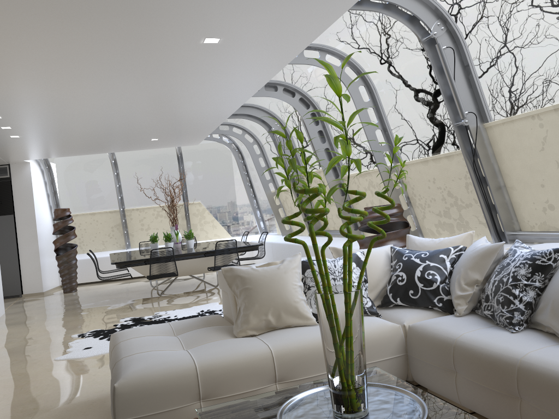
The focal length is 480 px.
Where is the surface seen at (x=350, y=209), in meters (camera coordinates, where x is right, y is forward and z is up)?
(0.30, 2.06, 0.00)

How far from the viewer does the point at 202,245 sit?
972cm

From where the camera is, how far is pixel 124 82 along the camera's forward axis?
5413mm

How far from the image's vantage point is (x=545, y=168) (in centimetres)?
426

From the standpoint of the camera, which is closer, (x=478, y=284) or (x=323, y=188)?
(x=323, y=188)

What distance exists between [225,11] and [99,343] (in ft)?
12.6

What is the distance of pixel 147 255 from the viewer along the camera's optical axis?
8.43 meters

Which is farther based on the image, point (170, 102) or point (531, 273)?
point (170, 102)

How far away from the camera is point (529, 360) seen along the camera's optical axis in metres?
2.31

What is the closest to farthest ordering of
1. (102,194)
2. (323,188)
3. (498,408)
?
(323,188), (498,408), (102,194)

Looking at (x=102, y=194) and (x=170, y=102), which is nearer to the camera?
(x=170, y=102)

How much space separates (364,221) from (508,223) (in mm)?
1441

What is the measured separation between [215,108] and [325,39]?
219cm

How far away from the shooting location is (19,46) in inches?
161

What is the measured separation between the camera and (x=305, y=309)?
3.34 meters

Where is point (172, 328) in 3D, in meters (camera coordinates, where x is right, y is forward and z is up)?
(-0.82, 3.72, -0.91)

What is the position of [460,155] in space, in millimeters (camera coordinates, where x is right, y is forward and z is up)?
(1917, 5128, 570)

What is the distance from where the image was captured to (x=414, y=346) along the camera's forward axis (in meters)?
3.12

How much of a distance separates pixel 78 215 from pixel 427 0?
9.83 meters

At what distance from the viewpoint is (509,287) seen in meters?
2.80

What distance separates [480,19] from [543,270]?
261 cm

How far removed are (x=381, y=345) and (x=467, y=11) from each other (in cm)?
311

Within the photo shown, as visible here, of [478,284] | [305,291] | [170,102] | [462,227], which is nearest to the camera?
[478,284]
